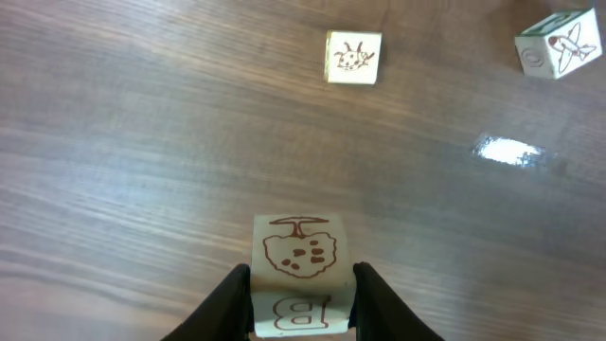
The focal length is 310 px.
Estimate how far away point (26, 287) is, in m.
0.292
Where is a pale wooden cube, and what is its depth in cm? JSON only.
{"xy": [352, 46], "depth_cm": 18.6}
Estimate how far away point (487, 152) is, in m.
0.246
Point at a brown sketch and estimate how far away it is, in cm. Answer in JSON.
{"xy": [299, 254], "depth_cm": 9.2}
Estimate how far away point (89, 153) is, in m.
0.240
